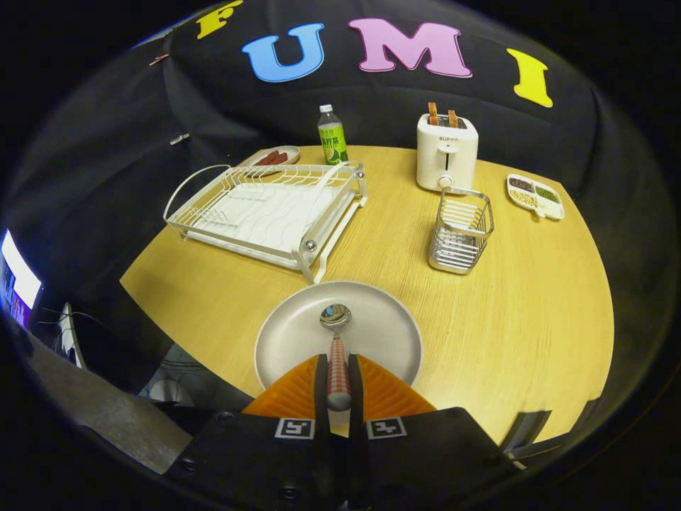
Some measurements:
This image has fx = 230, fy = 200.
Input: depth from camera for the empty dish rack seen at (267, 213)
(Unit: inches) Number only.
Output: 18
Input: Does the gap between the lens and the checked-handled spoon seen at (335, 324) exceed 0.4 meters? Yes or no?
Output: No.
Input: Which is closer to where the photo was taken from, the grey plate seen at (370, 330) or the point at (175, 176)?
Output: grey plate seen at (370, 330)
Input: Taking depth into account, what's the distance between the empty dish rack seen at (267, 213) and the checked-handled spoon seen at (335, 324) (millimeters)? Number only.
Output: 317
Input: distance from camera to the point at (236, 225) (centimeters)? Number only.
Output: 46
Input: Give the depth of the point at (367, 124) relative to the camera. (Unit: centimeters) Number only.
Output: 68
